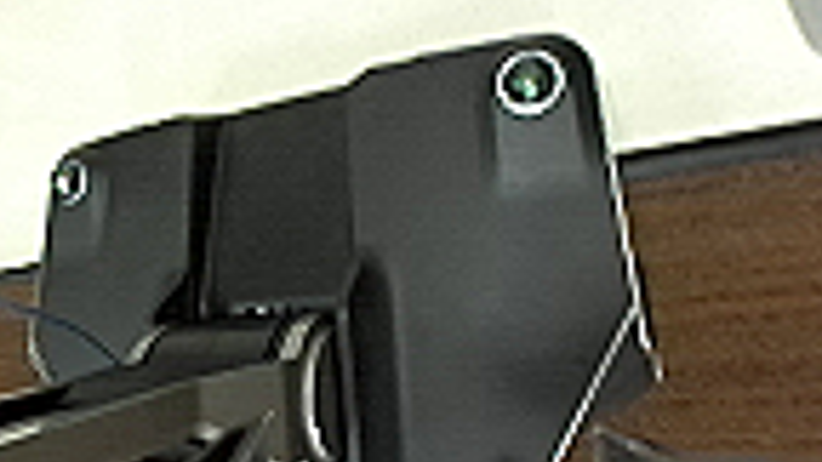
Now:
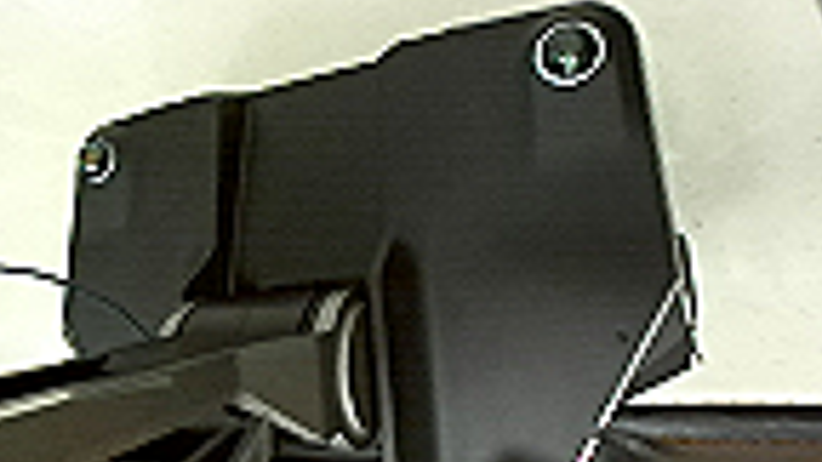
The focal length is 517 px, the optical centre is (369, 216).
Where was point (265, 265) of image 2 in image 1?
[236, 288]
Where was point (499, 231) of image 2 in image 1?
[464, 255]
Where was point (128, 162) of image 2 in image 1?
[99, 185]
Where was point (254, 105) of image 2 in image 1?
[227, 128]
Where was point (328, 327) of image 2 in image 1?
[293, 355]
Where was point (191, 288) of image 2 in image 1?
[162, 310]
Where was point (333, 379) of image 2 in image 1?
[299, 406]
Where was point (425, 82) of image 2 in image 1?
[392, 109]
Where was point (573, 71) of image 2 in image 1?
[533, 99]
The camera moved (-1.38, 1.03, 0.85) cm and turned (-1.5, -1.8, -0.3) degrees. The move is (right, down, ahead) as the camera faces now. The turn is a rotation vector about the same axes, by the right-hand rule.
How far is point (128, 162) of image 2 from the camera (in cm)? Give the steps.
In image 1: (99, 185)
Lens distortion: small
Without the rotation = (99, 185) rotated by (1.5, 1.8, 0.3) degrees = (119, 171)
Disparity in x = 119 - 128 = -9 px, too small to triangulate
Estimated depth ≈ 62.3 cm
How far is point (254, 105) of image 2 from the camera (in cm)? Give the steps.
In image 1: (227, 128)
Lens distortion: small
Without the rotation = (227, 128) rotated by (1.5, 1.8, 0.3) degrees = (244, 114)
Disparity in x = 244 - 254 = -10 px
Pixels from centre = 244 - 369 = -125 px
Depth = (focal length · move right - pixels from centre · move ahead) / disparity = (517 · (-1.38) - (-125) · 0.85) / (-10) = (-713.46 - (-106.25)) / (-10) = -607.21 / (-10) = 60.7 cm
